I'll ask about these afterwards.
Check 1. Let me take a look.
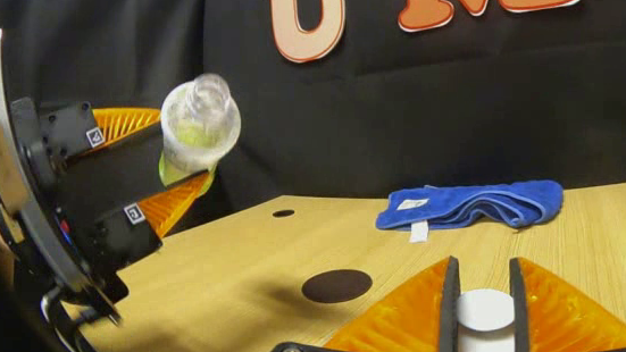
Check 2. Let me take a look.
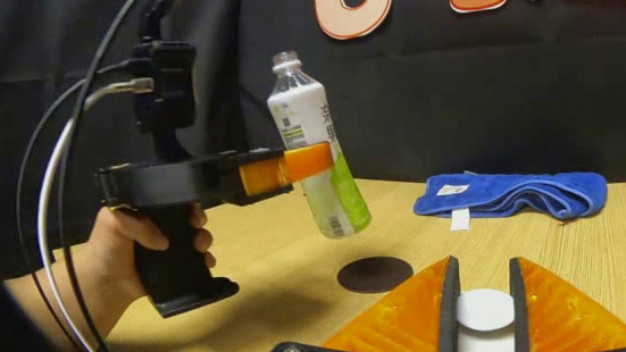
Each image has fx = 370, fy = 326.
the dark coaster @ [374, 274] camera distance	0.44m
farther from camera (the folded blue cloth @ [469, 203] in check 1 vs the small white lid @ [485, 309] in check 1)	the folded blue cloth
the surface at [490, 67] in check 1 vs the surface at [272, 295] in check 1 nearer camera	the surface at [272, 295] in check 1
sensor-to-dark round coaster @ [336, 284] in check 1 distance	0.47m
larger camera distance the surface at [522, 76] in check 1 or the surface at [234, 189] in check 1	the surface at [234, 189] in check 1
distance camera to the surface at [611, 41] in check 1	0.38m
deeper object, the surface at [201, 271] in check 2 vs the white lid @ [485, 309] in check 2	the surface at [201, 271] in check 2
